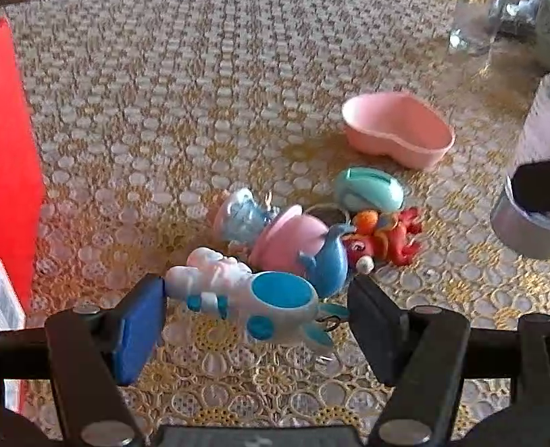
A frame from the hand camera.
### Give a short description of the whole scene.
A gripper with dark fingers reaches over a table covered in a lacy, flower-patterned cloth. A cluster of small colorful plastic toys lies in front of it, with a pink heart-shaped dish behind them. A red object stands at the left edge and a clear glass is near the top right.

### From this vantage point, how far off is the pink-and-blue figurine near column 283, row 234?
227 millimeters

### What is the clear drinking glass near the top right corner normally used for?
It is normally used for holding drinks such as water.

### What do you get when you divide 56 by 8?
Dividing 56 by 8 gives 7.

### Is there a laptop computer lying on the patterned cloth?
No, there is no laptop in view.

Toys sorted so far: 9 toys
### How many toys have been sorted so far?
9 toys

